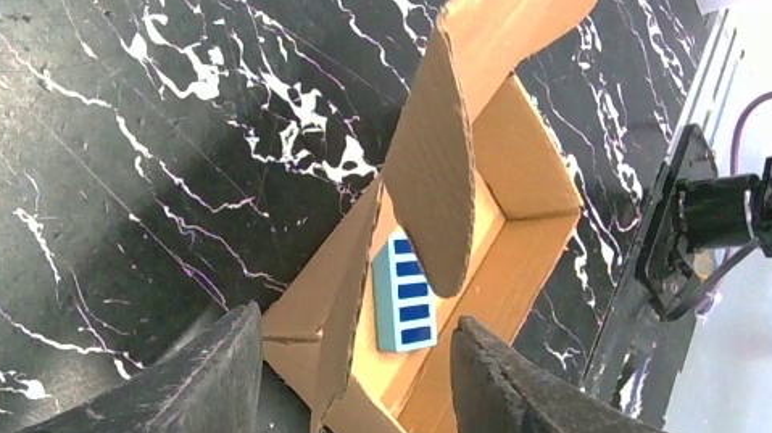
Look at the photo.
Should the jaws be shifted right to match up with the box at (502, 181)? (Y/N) Y
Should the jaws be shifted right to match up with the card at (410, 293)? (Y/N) Y
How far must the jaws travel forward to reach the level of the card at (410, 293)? 9.9 centimetres
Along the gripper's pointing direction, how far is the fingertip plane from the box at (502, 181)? 18.3 centimetres
